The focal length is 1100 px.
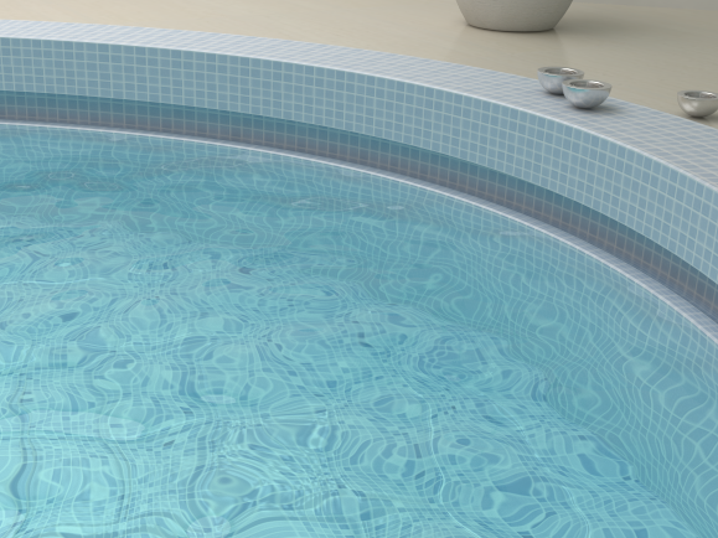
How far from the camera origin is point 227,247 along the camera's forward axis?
3003 mm

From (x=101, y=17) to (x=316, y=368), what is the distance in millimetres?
3093

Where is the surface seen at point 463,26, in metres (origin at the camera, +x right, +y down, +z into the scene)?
(0.47, -1.09, 5.00)

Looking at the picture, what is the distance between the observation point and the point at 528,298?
109 inches

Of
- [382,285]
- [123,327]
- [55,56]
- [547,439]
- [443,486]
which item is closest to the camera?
[443,486]

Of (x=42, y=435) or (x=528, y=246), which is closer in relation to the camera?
(x=42, y=435)

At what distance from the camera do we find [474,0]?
484 centimetres

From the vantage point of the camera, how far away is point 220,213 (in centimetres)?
326

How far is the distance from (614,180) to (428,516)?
1352mm

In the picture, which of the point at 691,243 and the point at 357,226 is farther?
the point at 357,226

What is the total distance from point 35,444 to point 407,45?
2908 millimetres

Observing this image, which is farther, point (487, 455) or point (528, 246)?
point (528, 246)

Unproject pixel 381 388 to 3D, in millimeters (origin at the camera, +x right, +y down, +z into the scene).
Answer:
(45, 247, 2275)

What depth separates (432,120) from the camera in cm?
347

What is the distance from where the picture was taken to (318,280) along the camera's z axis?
280 cm

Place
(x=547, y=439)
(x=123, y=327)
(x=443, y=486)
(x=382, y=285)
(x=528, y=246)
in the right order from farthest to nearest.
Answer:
(x=528, y=246) > (x=382, y=285) > (x=123, y=327) > (x=547, y=439) > (x=443, y=486)

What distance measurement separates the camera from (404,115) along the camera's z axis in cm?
354

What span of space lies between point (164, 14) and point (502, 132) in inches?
93.1

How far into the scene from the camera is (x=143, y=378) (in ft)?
7.44

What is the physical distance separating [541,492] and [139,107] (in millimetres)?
2649

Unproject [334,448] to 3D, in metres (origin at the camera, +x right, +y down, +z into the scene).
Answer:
(-0.05, 0.33, 2.05)

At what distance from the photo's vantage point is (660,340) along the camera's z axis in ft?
8.38

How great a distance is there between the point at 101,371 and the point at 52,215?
1038 mm
